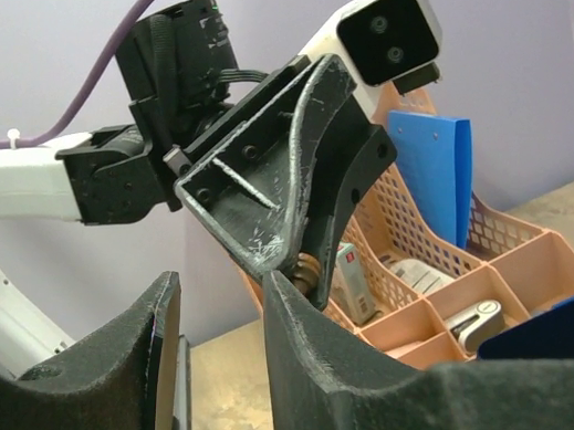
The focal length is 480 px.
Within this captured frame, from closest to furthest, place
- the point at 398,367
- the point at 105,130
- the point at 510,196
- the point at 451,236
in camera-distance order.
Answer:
the point at 398,367 → the point at 105,130 → the point at 451,236 → the point at 510,196

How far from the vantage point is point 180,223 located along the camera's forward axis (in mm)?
739

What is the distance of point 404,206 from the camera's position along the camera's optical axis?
0.675 metres

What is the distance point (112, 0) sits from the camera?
620 mm

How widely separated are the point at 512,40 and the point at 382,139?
2.030ft

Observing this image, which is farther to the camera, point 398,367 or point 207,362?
point 207,362

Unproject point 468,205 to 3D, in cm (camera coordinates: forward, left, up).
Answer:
(63.2, -22.3, 1.2)

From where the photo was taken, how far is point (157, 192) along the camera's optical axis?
1.036ft

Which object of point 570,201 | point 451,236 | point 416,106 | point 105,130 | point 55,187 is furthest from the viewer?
point 570,201

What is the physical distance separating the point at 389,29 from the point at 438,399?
0.245 meters

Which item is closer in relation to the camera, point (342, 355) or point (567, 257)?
point (342, 355)

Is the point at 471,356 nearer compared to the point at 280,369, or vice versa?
the point at 280,369

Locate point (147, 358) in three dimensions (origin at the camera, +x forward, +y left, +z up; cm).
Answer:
(8.7, 2.6, -2.7)

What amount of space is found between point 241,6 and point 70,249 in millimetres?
440

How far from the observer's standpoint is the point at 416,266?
690 mm

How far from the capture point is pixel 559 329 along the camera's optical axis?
1.672 ft

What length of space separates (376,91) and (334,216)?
3.82 inches

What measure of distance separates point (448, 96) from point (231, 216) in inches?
25.45

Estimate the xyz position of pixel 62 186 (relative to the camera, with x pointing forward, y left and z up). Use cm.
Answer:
(33.0, 16.3, 2.1)

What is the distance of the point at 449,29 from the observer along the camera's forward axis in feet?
2.402

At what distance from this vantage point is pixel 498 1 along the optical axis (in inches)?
28.93

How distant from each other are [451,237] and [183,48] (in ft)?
1.543

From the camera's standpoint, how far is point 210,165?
22.2cm
